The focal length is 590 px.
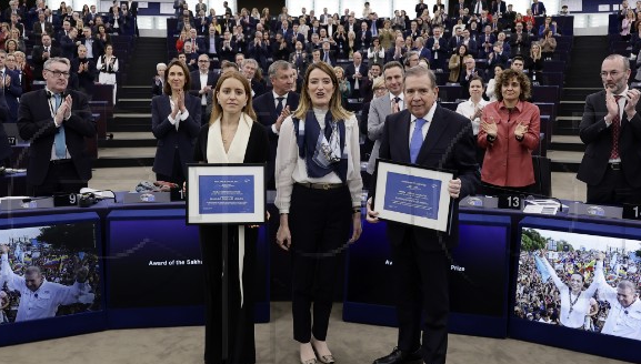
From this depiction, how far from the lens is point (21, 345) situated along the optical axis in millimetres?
3268

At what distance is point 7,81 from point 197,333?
16.7 feet

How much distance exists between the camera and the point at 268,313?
144 inches

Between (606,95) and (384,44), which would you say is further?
(384,44)

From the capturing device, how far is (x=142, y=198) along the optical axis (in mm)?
3639

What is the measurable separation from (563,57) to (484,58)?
192 cm

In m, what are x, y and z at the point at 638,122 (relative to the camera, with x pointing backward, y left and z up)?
(-3.45, -1.86, 0.35)

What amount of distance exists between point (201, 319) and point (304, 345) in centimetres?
81

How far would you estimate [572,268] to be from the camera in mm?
3181

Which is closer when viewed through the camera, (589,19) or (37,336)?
(37,336)

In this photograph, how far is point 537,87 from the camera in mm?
10372

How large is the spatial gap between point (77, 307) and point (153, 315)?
43 centimetres

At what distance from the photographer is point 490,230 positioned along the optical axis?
3336 millimetres

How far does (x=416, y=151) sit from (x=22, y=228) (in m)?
2.18

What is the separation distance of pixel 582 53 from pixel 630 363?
12.4 meters

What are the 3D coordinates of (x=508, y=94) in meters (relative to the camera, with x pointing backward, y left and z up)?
(-3.96, -1.27, 0.59)

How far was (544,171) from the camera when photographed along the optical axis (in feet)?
14.2

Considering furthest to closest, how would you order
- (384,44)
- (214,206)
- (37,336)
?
(384,44), (37,336), (214,206)

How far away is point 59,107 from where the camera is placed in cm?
377

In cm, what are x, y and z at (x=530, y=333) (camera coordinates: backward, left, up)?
(-336, -119, -86)

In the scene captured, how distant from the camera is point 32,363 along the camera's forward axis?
3.06 meters

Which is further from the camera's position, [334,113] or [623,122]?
[623,122]

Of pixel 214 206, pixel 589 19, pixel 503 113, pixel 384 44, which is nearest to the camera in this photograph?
pixel 214 206
